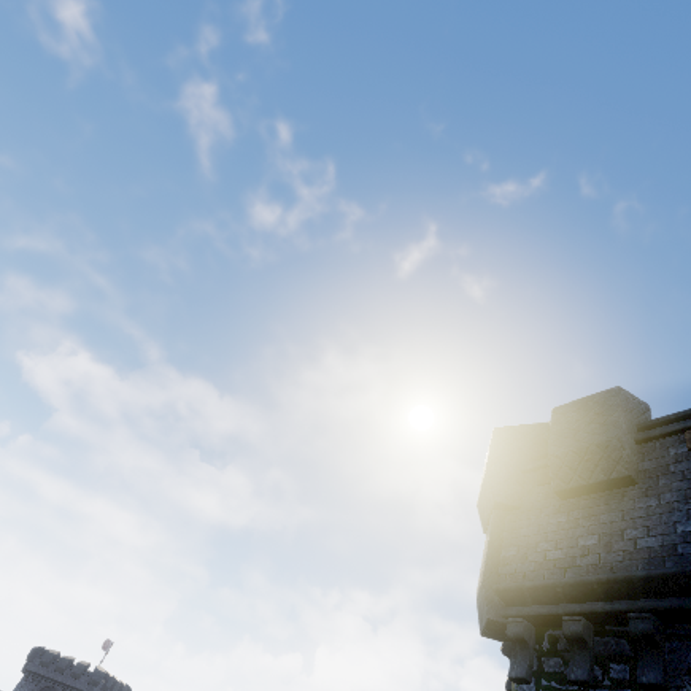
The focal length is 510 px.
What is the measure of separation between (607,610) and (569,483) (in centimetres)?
211

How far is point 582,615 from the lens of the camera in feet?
22.8

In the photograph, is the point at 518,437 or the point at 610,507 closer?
the point at 610,507

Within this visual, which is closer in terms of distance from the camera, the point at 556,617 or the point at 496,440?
the point at 556,617

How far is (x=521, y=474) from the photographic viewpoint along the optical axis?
9599 millimetres

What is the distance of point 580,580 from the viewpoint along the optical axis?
715 centimetres

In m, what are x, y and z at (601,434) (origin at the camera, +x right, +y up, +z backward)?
(4.36, -1.57, -8.20)

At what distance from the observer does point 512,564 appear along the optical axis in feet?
27.4

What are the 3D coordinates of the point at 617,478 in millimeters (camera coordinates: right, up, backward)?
(4382, -2201, -7688)

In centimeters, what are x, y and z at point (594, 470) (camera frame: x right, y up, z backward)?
(417, -215, -800)

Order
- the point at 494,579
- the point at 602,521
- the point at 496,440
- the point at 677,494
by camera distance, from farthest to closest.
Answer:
the point at 496,440
the point at 494,579
the point at 602,521
the point at 677,494

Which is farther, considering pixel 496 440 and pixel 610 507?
pixel 496 440

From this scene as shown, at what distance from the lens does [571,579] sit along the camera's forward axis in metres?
7.28

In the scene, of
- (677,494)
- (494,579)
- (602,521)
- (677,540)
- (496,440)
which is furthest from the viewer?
(496,440)

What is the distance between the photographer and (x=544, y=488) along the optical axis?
900cm

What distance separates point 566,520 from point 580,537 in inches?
18.1

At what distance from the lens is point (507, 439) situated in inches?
403

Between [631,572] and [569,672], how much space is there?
169cm

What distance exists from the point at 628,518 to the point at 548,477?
1.80 m

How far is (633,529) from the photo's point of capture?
23.4 feet

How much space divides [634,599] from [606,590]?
15.4 inches

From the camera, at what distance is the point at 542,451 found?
31.8 feet

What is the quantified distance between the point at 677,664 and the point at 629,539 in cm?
166
